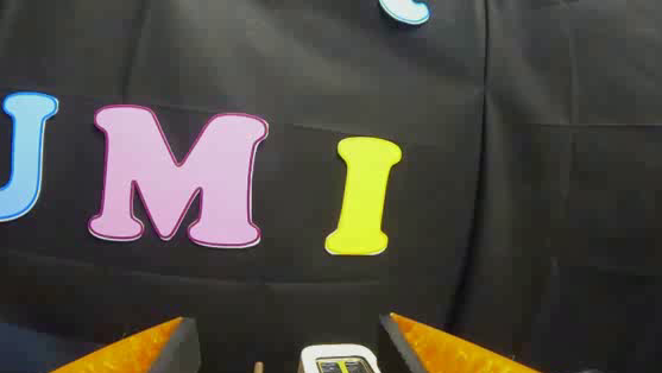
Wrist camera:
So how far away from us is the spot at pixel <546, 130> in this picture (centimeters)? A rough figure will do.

95

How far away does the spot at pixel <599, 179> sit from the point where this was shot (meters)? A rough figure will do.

0.82

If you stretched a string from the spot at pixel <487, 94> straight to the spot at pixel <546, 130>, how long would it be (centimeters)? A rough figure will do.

24

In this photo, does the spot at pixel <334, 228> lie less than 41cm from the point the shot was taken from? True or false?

False

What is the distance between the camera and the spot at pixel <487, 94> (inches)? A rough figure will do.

43

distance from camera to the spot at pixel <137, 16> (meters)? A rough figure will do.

0.70

